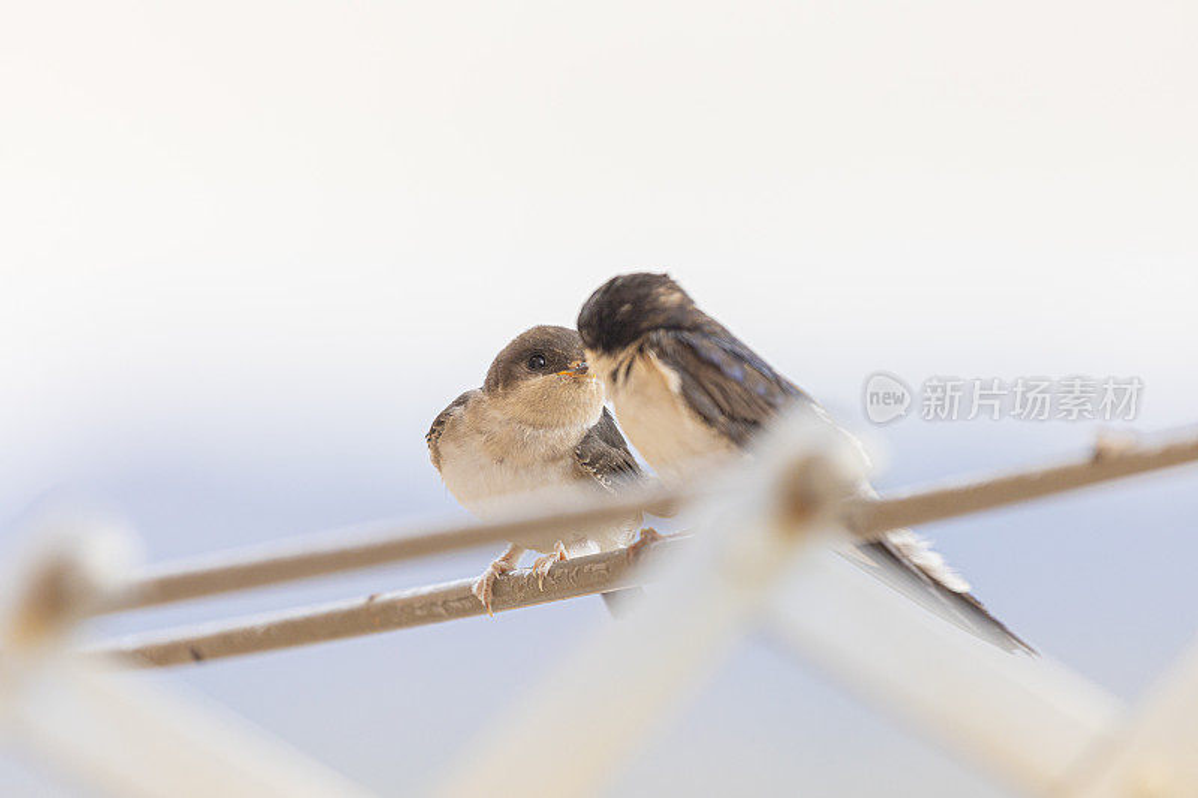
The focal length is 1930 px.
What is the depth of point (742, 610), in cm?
37.8
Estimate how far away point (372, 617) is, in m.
0.57
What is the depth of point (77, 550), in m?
0.41
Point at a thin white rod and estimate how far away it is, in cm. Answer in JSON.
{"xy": [379, 610], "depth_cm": 56.8}
